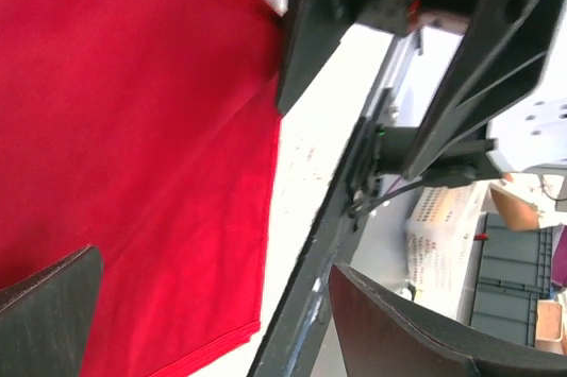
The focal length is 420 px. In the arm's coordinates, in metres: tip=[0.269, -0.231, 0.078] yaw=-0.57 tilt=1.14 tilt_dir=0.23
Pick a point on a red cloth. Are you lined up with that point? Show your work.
Red cloth: at (83, 103)
Spot straight below the gripper: (98, 251)
Offset right in the picture ≈ -0.006 m
Offset up in the picture ≈ 0.061 m
Picture right, in the arm's axes = (cos(yaw), sin(yaw)) = (cos(-0.57), sin(-0.57)) = (0.842, -0.540)
Picture up, in the arm's axes = (-sin(yaw), cos(yaw)) = (0.540, 0.842)
Move = offset right × picture right + offset up × picture up = -0.006 × (0.842, -0.540) + 0.061 × (0.540, 0.842) = (0.028, 0.055) m
Target = tip + move = (0.269, -0.231) + (0.028, 0.055) = (0.297, -0.176) m
Distance to move = √(0.028² + 0.055²) = 0.062 m
Lined up (within 0.02 m)? 0.062 ≥ 0.02, so no
